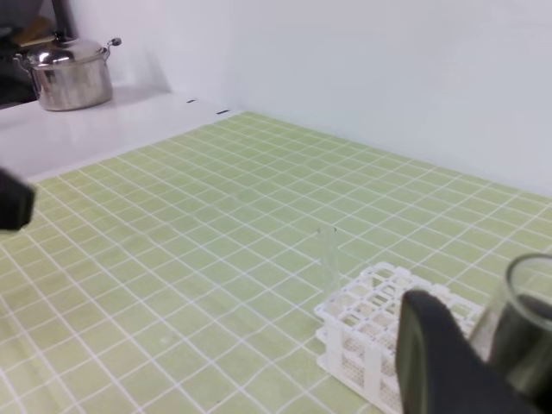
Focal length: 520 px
* **nearer of the steel pot near 72,72 and the point at 307,400:** The point at 307,400
* **the point at 423,184 z distance from camera:** 814 millimeters
* **the point at 534,146 distance from lens:** 744 millimeters
* **Euclidean the point at 311,280–the steel pot near 72,72:** 976 millimeters
* **nearest to cam (the point at 377,70|the point at 83,278):** The point at 83,278
* **Euclidean the point at 534,146–the point at 136,236:** 572 millimeters
* **the point at 377,70 / the point at 83,278 distance:** 584 millimeters
* **estimated 3D distance, the point at 307,400 to the point at 423,184:** 464 millimeters
